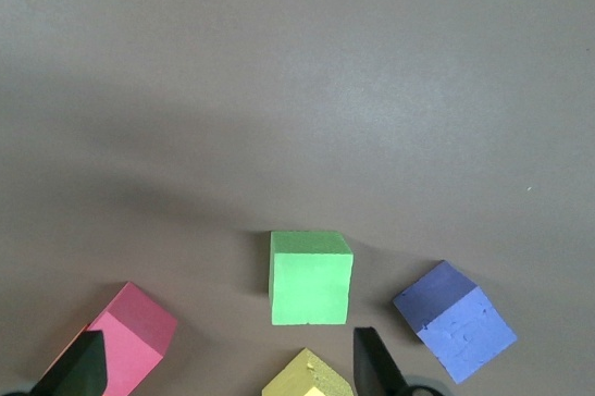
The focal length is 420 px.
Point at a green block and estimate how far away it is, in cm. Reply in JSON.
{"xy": [310, 260], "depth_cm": 31.9}
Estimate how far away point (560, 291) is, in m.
0.383
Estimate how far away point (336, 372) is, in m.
0.399
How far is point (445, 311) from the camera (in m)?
0.326
